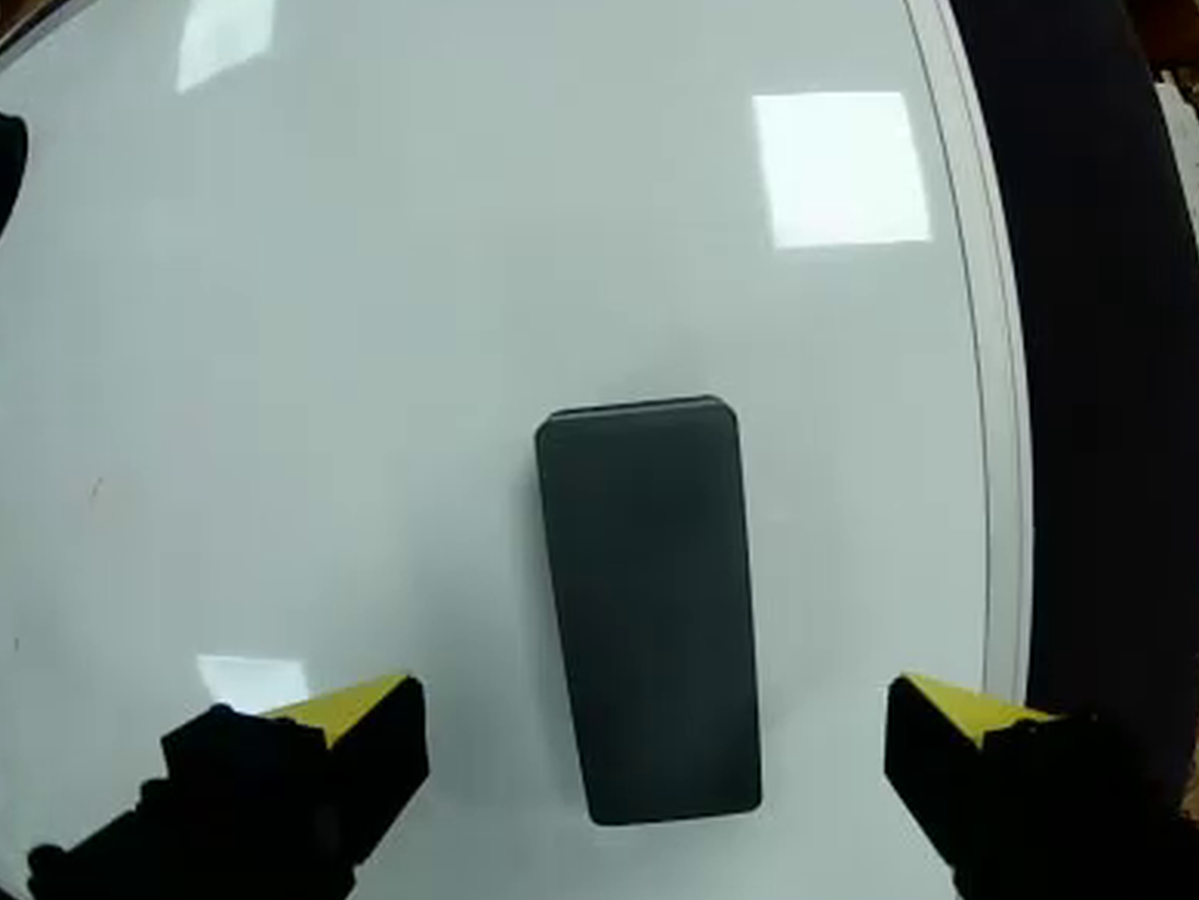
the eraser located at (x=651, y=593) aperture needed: 5 centimetres
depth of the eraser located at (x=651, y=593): 15 centimetres
